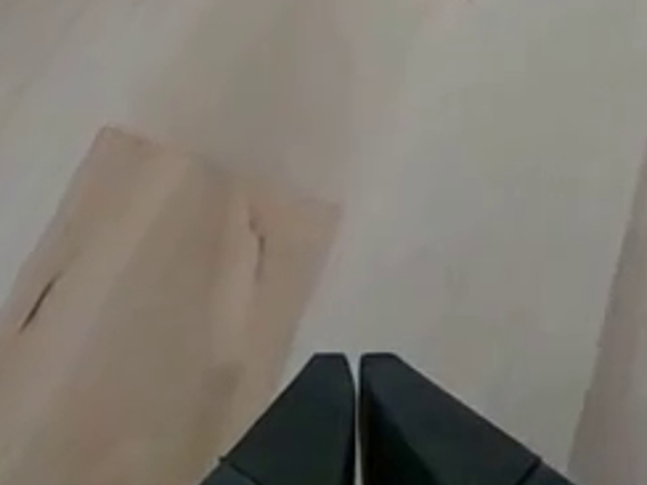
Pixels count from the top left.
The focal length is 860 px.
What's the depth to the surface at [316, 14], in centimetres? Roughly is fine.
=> ~16 centimetres
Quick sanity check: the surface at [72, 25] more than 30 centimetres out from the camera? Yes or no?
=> No
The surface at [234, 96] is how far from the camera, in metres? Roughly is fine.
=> ~0.15 metres
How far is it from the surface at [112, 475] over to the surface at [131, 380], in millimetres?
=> ~14 millimetres
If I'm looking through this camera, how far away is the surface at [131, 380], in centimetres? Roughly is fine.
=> ~13 centimetres
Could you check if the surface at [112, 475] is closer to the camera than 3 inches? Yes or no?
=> No
